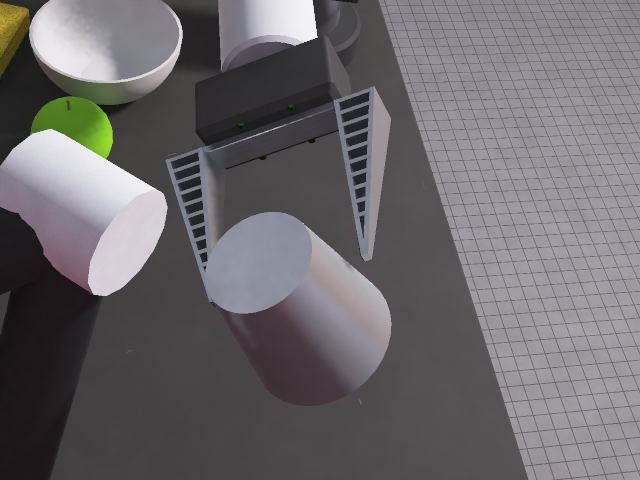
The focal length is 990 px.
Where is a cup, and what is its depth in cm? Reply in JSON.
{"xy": [297, 309], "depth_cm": 49.4}
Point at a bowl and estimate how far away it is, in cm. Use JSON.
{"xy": [106, 47], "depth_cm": 95.0}
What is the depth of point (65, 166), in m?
0.455
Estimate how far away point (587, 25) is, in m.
2.435
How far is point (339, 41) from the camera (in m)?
0.952
